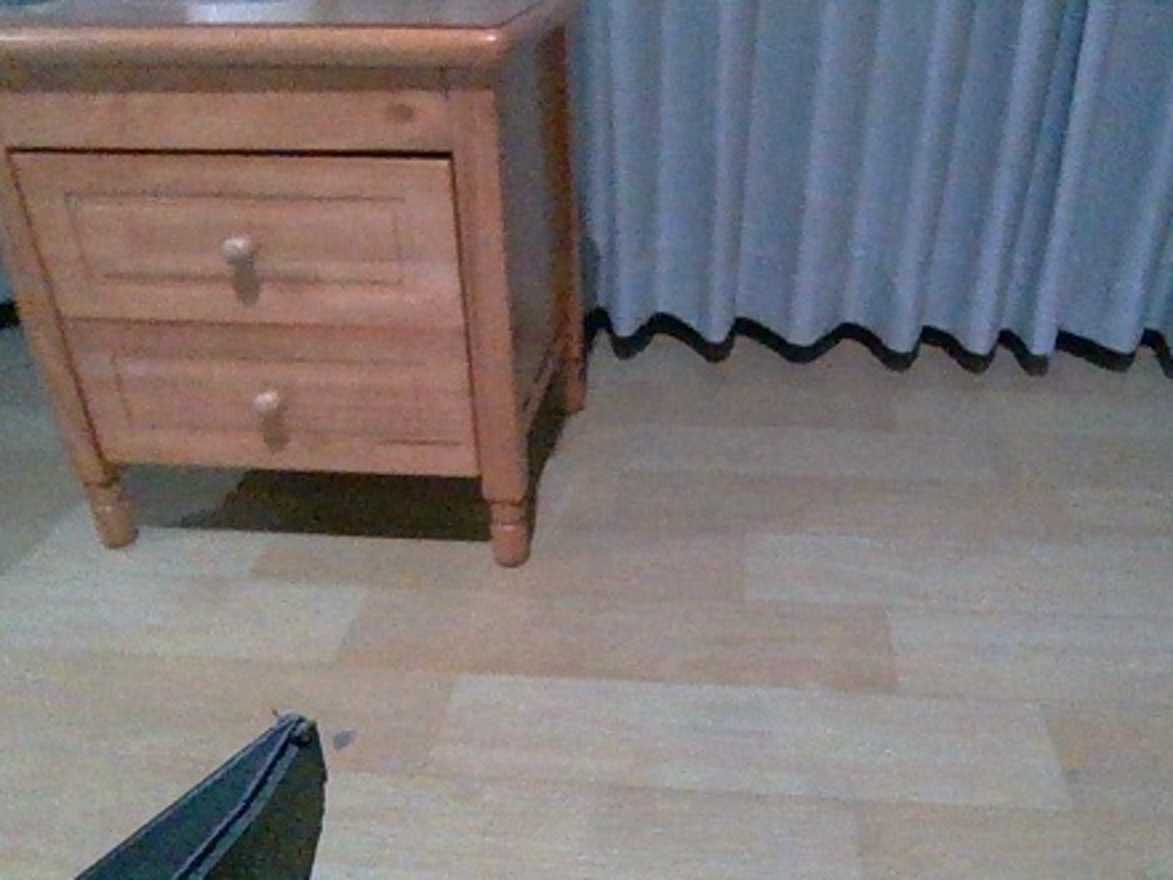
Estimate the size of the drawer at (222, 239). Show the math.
True size ≈ 36.3 cm
Endpoints: (37, 236), (458, 245)
Size in pixels = √((458 - 37)² + (245 - 236)²) = 421 px
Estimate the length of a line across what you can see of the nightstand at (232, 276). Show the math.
True size ≈ 56.6 cm
Endpoints: (11, 278), (576, 273)
Size in pixels = √((576 - 11)² + (278 - 273)²) = 565 px
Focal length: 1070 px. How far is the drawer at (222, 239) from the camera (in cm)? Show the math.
Depth = focal length × true size / size in pixels = 1070 × 36.3 / 421 = 92.3 cm
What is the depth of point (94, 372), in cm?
95.4
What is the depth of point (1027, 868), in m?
0.754
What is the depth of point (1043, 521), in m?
1.155
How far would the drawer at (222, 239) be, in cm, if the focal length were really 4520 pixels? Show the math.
Depth = focal length × true size / size in pixels = 4520 × 36.3 / 421 = 389.7 cm
